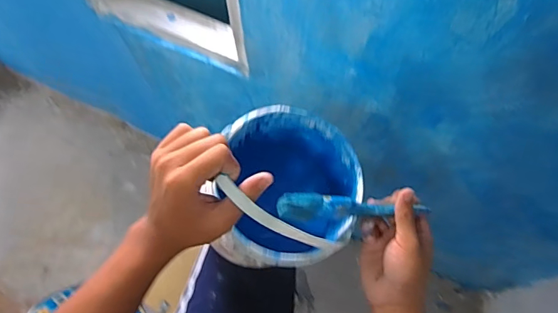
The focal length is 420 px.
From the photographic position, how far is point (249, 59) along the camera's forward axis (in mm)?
851

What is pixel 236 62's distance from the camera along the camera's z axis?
92.8 centimetres

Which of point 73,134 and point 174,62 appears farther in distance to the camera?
point 73,134

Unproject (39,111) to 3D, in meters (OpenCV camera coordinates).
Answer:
(-1.010, -0.189, 1.776)

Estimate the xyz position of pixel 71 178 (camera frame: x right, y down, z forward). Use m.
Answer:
(-0.809, 0.087, 1.641)

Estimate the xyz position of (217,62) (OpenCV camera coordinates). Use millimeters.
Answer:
(-137, -210, 938)

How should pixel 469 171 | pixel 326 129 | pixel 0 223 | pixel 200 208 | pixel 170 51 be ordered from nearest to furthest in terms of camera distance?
pixel 200 208, pixel 326 129, pixel 469 171, pixel 170 51, pixel 0 223

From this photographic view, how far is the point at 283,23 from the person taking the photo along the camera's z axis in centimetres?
70.7

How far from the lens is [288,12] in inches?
26.72

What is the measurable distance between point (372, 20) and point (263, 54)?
256 millimetres

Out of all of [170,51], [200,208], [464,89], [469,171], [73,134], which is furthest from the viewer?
[73,134]

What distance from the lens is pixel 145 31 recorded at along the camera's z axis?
3.225 ft

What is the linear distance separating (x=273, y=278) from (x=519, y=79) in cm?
46.4

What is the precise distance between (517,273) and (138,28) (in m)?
1.176

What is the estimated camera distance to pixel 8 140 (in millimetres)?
1743

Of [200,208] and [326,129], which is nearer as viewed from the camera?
[200,208]

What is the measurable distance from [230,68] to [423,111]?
42.6cm

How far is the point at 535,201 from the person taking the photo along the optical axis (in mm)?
839

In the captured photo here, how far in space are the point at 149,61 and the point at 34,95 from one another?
100.8 cm

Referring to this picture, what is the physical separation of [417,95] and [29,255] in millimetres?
1419

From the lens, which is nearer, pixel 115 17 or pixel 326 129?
pixel 326 129

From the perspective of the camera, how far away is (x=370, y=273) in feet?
1.600

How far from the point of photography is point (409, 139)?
2.736 ft
